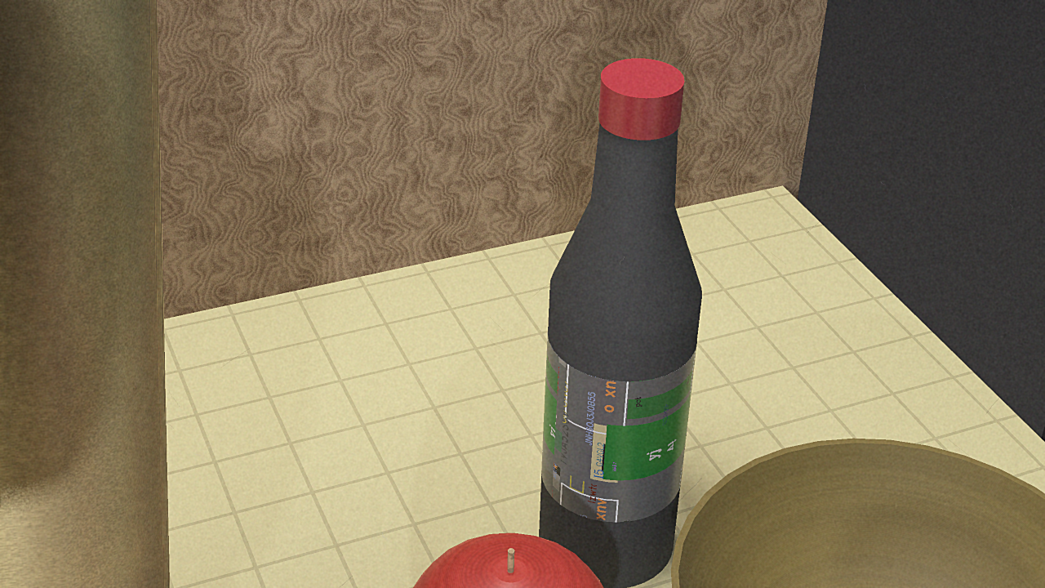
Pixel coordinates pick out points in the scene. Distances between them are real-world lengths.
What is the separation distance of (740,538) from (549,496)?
3.25 inches

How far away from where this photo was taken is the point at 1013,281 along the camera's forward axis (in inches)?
82.89

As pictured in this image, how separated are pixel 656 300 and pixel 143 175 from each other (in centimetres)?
27.6

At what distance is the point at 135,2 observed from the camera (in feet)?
1.108

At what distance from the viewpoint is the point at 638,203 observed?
0.578m

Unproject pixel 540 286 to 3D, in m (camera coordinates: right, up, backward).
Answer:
(0.010, 0.004, -0.856)

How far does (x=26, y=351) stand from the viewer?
1.135ft

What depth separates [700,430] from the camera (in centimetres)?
76.2

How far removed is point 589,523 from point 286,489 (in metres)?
0.151

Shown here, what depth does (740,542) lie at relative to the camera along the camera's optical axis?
0.662m

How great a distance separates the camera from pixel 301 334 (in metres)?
0.816

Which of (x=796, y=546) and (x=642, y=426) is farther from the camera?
(x=796, y=546)

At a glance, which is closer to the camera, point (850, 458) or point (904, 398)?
point (850, 458)

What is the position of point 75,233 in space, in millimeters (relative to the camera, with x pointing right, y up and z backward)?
(-97, 13, -341)

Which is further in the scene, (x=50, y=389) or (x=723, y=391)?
(x=723, y=391)

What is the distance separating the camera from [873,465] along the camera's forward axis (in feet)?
2.240

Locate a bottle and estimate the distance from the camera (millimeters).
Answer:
[622, 341], 598 millimeters

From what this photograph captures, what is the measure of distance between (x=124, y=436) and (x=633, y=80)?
0.258 metres
